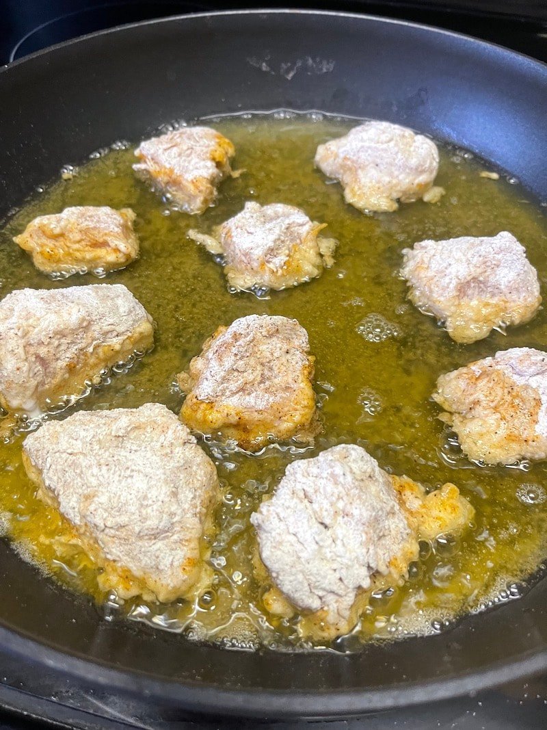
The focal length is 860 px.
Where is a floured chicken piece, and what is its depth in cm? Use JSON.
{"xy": [345, 536], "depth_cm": 26.5}
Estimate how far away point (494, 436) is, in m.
0.300
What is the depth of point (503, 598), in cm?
27.3
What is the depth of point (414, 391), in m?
0.321
